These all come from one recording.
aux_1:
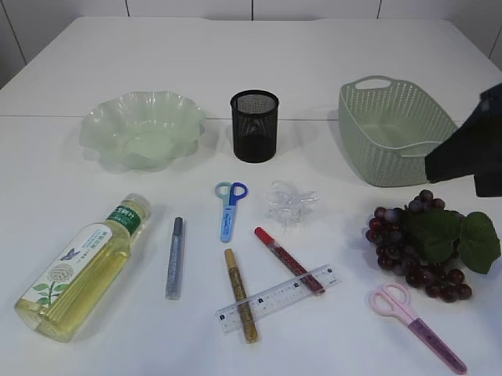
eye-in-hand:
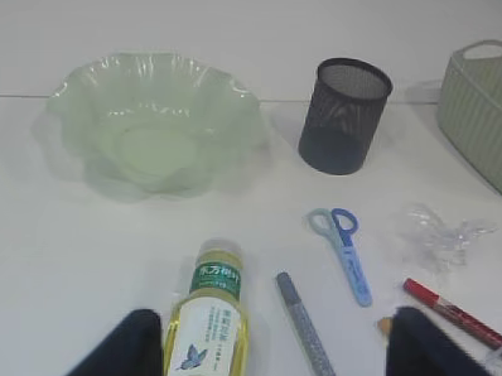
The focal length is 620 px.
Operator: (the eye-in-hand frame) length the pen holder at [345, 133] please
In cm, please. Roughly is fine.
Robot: 13 cm.
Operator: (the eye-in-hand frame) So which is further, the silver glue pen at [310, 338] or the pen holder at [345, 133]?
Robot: The pen holder.
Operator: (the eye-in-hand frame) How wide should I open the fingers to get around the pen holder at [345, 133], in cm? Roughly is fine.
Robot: 8 cm.
